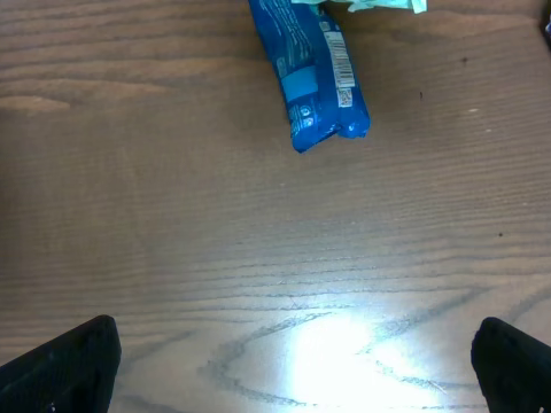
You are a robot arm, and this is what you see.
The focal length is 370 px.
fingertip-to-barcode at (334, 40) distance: 20 centimeters.
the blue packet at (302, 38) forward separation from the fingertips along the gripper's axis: 19 centimeters.
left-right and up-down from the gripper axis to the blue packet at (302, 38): Right: 1 centimeter and up: 6 centimeters.
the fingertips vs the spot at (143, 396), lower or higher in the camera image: Higher.
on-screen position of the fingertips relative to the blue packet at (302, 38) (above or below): Below.
